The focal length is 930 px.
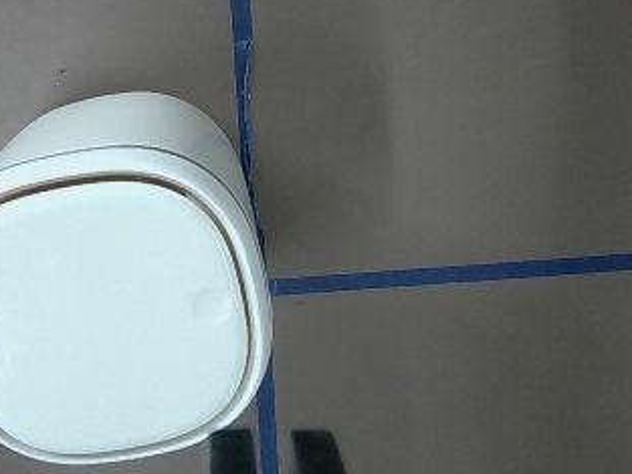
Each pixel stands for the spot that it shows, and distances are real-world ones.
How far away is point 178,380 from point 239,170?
112 mm

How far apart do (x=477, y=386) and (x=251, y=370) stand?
207 millimetres

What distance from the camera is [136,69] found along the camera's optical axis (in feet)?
1.51

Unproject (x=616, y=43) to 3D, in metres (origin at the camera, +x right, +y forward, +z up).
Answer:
(0.150, 0.479, 0.097)

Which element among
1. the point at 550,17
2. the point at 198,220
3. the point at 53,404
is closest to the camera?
the point at 198,220

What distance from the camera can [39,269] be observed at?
0.35 meters

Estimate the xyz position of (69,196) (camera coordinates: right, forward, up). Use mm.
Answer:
(-91, 338, 15)

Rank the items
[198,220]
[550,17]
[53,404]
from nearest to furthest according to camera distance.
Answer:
1. [198,220]
2. [53,404]
3. [550,17]

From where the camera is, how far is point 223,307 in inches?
14.30

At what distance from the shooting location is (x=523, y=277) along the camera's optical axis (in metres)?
0.53

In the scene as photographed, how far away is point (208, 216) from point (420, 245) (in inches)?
7.44

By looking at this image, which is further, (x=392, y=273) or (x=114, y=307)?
(x=392, y=273)

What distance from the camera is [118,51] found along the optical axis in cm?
45.5

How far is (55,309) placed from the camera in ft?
1.17

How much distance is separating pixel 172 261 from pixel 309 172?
0.15m

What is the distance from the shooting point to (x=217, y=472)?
145 mm

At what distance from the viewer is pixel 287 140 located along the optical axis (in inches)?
18.97

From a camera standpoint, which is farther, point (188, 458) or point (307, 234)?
point (188, 458)

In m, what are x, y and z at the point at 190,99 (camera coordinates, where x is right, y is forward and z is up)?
(-0.063, 0.469, 0.070)

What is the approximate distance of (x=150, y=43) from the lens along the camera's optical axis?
0.46 meters

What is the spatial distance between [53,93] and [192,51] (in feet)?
0.25

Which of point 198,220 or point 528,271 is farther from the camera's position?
point 528,271

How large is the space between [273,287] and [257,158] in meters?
0.07
